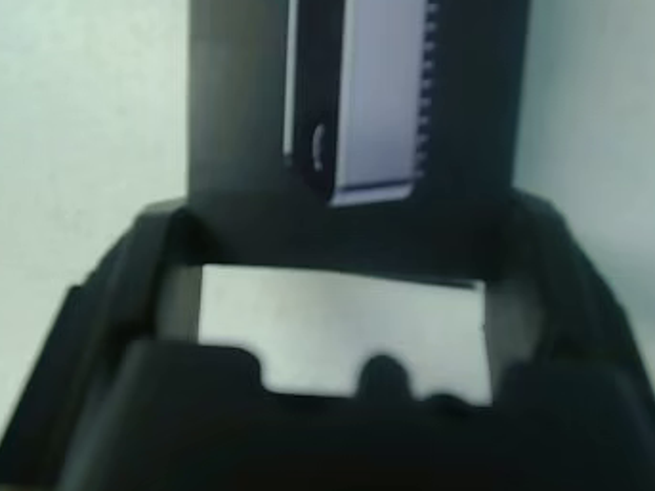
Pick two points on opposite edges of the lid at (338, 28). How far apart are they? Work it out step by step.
Actual span ≈ 5.7 cm
Opposite edges: (191, 25), (523, 34)
Apparent span = sqrt((523 - 191)^2 + (34 - 25)^2) = 332 px
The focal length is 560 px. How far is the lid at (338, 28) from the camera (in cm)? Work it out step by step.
Distance from the camera = focal length * actual span / apparent span = 560 * 5.7 / 332 = 9.6 cm
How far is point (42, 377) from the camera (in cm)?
7.2
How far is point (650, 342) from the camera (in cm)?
14.0
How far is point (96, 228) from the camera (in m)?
0.15
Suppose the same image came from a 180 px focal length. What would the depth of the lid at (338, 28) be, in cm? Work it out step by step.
Distance from the camera = focal length * actual span / apparent span = 180 * 5.7 / 332 = 3.1 cm
